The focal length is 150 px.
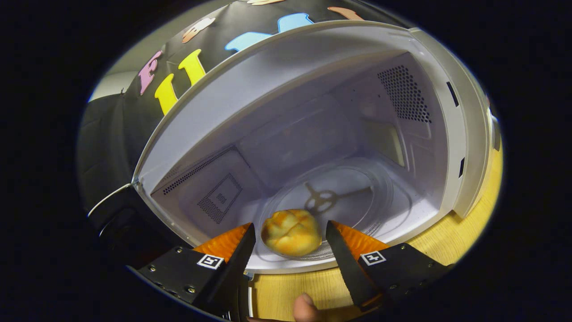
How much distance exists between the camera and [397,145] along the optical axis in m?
0.153

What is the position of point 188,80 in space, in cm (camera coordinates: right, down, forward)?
(-36.9, -35.9, 33.6)

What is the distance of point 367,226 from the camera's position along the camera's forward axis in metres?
0.155

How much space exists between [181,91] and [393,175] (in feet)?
2.220

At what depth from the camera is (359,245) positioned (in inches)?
3.42

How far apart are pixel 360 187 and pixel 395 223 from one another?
10.7 centimetres

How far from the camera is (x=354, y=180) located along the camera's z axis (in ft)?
0.814

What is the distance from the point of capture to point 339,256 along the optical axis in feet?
0.311

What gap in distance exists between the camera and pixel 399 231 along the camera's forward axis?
11.4cm

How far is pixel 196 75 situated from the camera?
329 mm

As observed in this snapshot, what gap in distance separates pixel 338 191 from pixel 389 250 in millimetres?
187

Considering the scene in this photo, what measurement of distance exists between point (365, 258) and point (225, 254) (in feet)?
0.309

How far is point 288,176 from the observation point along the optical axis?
369 mm

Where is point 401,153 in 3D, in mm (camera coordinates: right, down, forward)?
(147, -20, 153)

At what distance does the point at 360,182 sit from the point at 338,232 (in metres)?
0.150

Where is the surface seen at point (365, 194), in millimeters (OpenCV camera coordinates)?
(119, 50, 208)

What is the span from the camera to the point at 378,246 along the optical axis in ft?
0.261

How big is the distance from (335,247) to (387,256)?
2.31 inches
